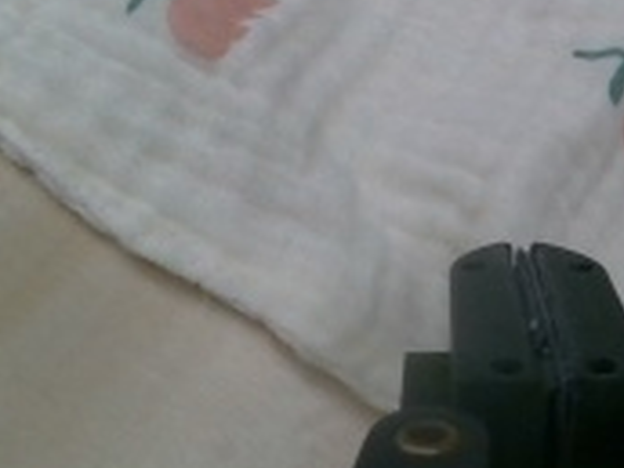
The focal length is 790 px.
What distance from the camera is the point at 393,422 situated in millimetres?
73

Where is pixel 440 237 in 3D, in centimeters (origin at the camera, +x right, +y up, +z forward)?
(2.3, -0.1, 13.7)

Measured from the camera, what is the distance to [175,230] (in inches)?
5.86

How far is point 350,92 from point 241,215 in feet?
0.121

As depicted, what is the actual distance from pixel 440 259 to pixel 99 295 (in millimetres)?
60

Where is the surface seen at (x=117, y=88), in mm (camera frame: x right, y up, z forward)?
(-36, 28, 161)

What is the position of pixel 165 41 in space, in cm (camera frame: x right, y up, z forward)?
(-2.8, 3.8, 16.5)

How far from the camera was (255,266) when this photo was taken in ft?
0.438

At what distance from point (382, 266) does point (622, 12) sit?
0.301 ft

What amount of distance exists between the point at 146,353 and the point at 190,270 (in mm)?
16

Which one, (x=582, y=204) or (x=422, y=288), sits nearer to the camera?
(x=422, y=288)

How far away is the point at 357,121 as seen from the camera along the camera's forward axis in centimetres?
16.0

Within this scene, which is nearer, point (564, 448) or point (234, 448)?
point (564, 448)

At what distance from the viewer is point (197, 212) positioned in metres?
0.149

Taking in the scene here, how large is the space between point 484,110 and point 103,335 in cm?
8.5

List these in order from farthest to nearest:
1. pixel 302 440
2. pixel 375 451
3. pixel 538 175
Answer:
pixel 538 175 > pixel 302 440 > pixel 375 451

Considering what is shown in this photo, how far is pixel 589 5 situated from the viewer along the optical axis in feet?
0.570

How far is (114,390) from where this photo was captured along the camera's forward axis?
13.8cm

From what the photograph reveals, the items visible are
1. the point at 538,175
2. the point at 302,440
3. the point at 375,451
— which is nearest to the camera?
the point at 375,451

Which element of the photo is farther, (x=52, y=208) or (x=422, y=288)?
(x=52, y=208)

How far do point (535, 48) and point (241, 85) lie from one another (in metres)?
0.064

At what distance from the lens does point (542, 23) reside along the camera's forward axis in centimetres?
17.2

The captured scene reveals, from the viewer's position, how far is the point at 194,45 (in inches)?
6.45
